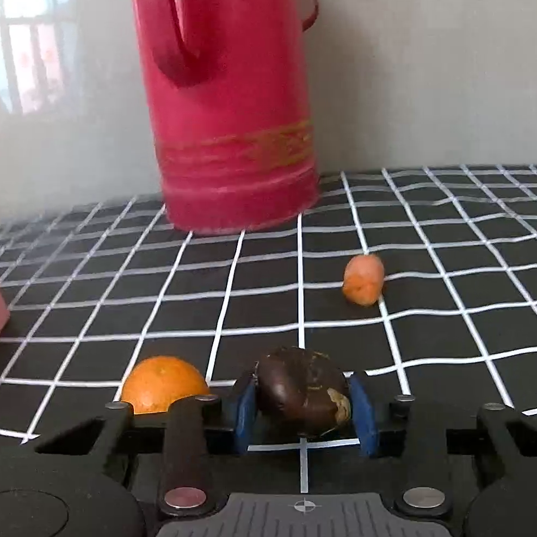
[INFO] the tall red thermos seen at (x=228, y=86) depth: 27cm
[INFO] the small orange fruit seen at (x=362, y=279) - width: 2cm
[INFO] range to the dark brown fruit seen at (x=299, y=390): 13cm
